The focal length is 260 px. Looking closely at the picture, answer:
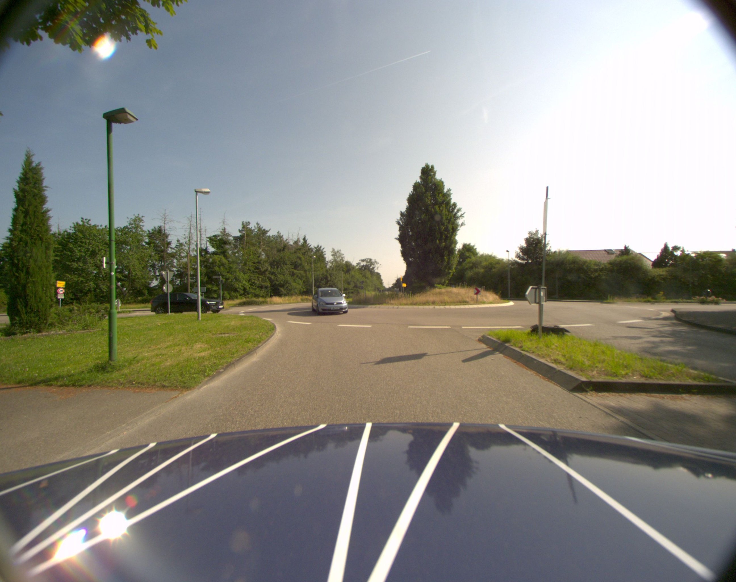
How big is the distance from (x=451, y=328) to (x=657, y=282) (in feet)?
126

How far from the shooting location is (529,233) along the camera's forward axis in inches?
1468

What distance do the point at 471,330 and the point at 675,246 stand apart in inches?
1829

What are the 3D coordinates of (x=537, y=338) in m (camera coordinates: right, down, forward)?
(4.36, 1.15, 6.70)

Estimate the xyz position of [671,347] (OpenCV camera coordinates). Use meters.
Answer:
(8.16, 1.44, 6.97)

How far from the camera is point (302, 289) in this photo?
48155mm

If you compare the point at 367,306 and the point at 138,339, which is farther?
the point at 367,306

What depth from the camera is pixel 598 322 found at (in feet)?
37.8

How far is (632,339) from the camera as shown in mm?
8058

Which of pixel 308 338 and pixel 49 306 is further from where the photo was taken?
pixel 49 306

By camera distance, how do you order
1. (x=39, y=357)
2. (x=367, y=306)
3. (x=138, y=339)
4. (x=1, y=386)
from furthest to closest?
(x=367, y=306) > (x=138, y=339) > (x=39, y=357) > (x=1, y=386)

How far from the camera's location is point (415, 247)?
21543 millimetres

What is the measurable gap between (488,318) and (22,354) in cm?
1676

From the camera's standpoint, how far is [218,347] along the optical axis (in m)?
6.88

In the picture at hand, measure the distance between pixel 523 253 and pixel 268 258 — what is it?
51002mm

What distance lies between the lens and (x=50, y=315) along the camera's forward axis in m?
9.98

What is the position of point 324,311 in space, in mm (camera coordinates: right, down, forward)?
(-2523, 955, 14461)

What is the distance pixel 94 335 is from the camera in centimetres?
1029

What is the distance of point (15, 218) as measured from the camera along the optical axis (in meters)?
9.14

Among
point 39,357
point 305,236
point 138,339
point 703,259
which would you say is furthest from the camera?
point 305,236

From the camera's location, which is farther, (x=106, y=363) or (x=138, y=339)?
(x=138, y=339)

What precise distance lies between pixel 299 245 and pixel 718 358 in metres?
70.6

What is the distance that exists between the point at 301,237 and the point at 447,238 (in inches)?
1942
